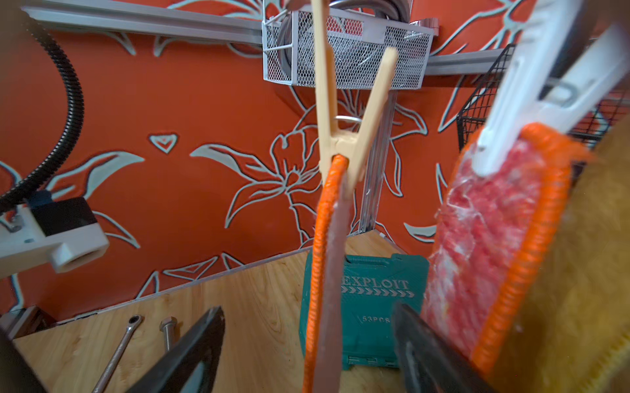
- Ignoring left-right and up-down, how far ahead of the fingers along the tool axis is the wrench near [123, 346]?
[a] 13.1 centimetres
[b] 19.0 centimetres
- a
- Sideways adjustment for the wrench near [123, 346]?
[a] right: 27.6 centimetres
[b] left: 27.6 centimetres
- b
